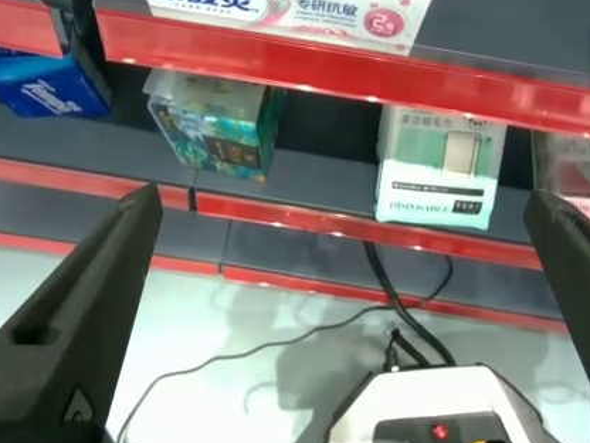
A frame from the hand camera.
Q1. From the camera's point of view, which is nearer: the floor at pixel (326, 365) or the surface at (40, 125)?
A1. surface at (40, 125)

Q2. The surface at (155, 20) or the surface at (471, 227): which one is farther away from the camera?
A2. surface at (471, 227)

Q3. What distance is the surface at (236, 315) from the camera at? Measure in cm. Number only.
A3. 117.6

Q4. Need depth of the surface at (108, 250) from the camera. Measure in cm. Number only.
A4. 10.3

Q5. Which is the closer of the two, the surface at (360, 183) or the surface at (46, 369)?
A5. surface at (46, 369)

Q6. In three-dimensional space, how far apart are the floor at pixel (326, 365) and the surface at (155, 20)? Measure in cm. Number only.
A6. 97.3

